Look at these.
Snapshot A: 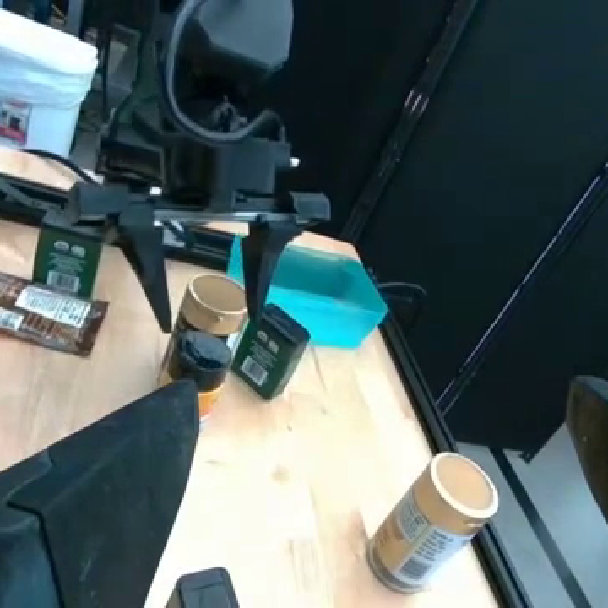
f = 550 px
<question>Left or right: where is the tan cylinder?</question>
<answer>right</answer>
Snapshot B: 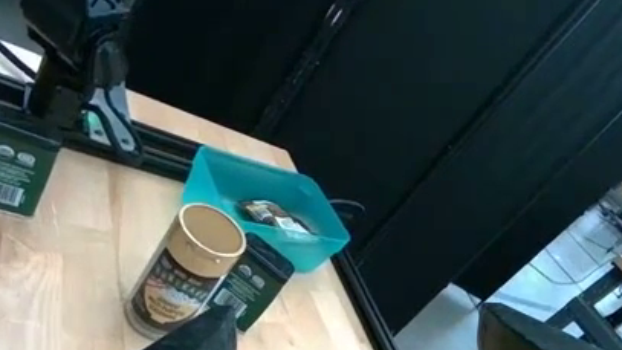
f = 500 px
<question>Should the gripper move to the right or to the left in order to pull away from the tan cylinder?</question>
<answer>right</answer>
